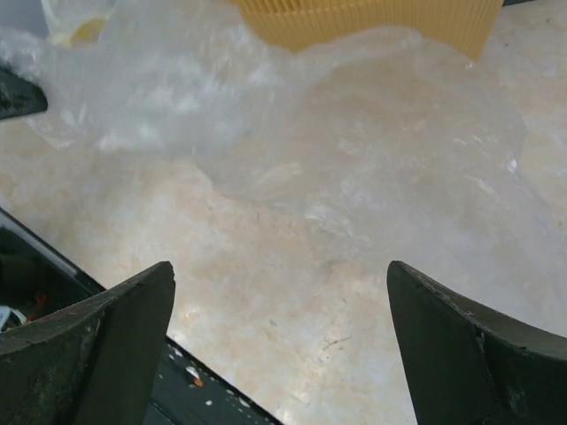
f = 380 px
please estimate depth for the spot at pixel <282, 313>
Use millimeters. Approx. 405 mm.
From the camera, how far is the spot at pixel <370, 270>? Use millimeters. Approx. 390 mm.
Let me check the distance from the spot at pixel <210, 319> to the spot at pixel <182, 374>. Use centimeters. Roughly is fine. Approx. 7 cm.
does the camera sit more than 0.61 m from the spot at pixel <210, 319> No.
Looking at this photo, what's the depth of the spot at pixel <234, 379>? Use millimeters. Approx. 402 mm.
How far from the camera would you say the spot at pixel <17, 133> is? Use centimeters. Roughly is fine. Approx. 59 cm.
